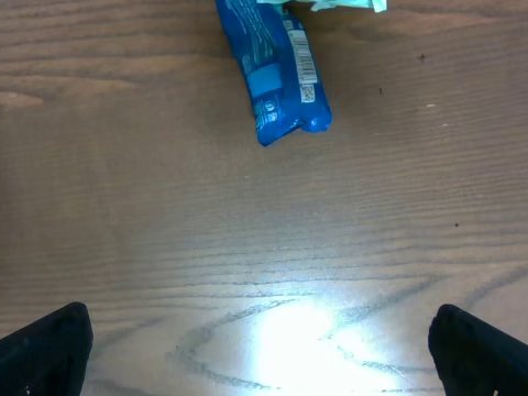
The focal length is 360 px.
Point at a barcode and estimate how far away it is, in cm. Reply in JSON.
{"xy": [297, 37], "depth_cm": 23.2}
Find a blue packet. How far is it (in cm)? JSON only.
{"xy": [266, 34], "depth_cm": 23.3}
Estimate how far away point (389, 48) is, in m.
0.262
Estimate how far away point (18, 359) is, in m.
0.071
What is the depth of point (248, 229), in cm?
27.5
